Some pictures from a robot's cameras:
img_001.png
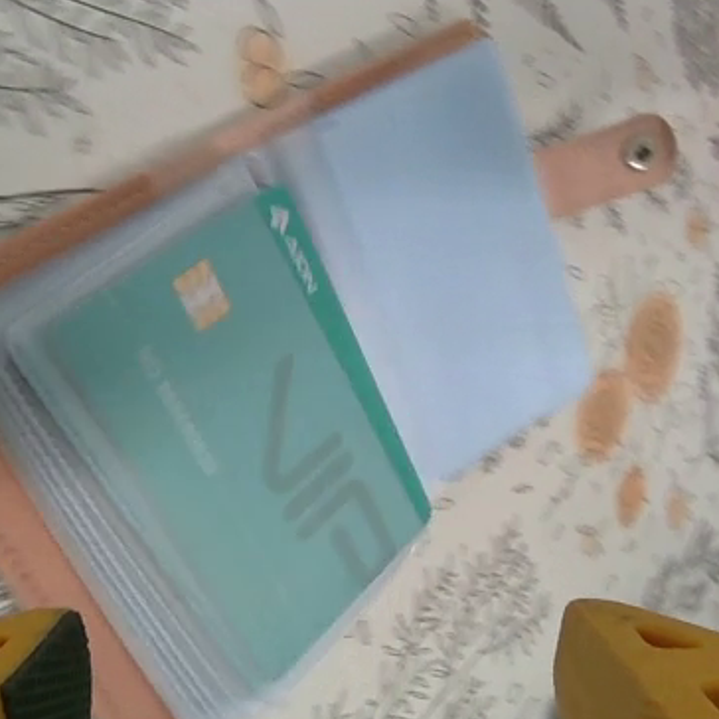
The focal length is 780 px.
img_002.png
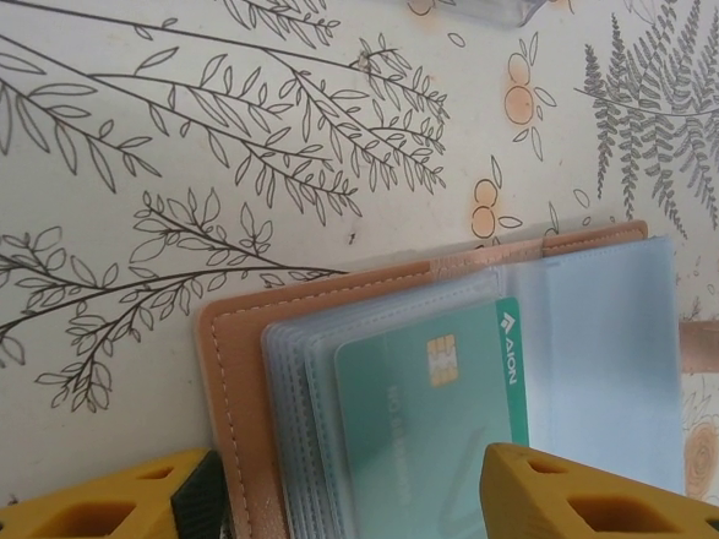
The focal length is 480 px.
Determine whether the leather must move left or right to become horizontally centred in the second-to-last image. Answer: left
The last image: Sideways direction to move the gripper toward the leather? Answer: left
